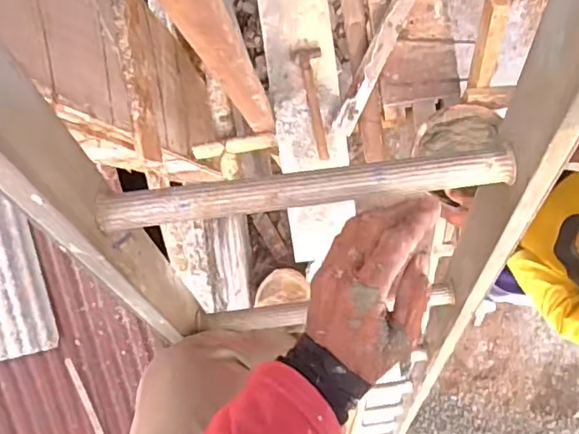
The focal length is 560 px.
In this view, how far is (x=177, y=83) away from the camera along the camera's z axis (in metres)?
1.680

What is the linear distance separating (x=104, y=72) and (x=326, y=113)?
603 mm

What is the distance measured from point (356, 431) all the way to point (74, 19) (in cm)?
174.9

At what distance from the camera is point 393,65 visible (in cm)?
150.8

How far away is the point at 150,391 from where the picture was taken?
57.4 centimetres

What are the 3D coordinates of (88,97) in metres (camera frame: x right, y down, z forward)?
(-0.328, -0.197, 0.985)

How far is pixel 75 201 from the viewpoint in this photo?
43.3 cm

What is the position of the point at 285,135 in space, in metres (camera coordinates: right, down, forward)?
(-0.005, -0.218, 1.529)

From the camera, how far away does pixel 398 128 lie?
60.88 inches

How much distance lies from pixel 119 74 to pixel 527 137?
0.936m

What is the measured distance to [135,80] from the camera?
123.4 cm

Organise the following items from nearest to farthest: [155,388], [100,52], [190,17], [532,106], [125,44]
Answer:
[532,106], [155,388], [190,17], [100,52], [125,44]

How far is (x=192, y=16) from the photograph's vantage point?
0.718 m

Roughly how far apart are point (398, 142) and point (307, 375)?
124.7 cm

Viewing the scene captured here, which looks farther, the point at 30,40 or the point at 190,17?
the point at 30,40

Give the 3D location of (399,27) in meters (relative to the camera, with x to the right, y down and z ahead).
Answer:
(0.298, -0.503, 1.482)

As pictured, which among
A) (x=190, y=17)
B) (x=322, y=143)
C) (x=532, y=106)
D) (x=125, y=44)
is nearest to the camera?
(x=532, y=106)

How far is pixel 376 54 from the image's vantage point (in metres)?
1.475

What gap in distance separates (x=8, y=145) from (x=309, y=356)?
23.2 centimetres

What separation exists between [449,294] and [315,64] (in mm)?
943

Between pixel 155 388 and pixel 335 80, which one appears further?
pixel 335 80

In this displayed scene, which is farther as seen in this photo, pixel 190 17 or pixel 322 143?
pixel 322 143

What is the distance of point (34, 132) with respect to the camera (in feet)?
1.258
